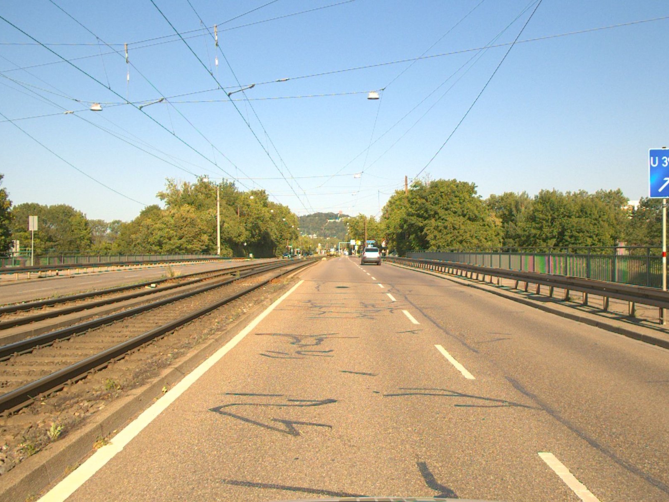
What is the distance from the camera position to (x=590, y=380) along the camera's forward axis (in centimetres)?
795

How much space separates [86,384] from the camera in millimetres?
7378

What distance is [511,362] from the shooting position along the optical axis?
9301 mm

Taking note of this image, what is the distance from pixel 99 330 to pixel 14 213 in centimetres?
3379

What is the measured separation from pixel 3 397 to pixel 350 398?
352 cm

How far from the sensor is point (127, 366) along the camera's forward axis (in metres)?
8.44

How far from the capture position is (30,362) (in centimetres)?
904

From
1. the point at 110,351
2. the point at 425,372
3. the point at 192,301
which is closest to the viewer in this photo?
the point at 425,372

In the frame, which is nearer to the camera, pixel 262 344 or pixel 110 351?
pixel 110 351

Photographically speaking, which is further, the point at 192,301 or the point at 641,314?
the point at 192,301

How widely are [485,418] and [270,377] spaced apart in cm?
286

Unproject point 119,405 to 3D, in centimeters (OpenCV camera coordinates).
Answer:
(-192, 131, 611)

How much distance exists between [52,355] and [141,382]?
10.6 feet

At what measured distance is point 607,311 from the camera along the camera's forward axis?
14896 mm

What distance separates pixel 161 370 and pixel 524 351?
17.9ft

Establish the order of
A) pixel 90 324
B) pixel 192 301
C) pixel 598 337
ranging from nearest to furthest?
1. pixel 598 337
2. pixel 90 324
3. pixel 192 301

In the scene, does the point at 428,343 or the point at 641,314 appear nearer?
the point at 428,343

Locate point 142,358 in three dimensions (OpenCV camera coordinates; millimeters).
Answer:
(-2537, 1355, 9039)

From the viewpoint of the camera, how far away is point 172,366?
26.6 ft

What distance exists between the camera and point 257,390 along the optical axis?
293 inches

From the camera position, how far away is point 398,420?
6.13 metres

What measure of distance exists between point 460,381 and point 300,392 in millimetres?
1984

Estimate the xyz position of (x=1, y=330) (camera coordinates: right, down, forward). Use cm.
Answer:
(-582, 132, 1202)
